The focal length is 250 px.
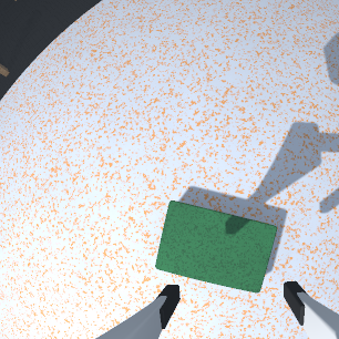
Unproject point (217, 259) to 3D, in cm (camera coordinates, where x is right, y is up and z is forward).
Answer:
(4.2, -8.0, 20.6)

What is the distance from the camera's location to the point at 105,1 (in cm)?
33.9

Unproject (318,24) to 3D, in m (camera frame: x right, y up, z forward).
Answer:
(0.189, 0.217, 0.266)

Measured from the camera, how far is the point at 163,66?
29.3cm

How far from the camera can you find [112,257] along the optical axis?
0.874 ft

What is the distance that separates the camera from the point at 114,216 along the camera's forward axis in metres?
0.273

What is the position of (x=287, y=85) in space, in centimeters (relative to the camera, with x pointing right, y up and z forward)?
(13.2, 10.6, 25.9)

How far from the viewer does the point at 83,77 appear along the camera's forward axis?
31.5 cm

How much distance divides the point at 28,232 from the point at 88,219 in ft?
0.335

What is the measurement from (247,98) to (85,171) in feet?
0.674

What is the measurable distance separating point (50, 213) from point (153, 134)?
0.162m

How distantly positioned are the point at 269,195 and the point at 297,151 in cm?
5.9

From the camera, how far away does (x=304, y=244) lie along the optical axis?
0.227m

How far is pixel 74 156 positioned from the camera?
296mm

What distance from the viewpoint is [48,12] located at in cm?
144.5

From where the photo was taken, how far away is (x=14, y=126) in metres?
0.330
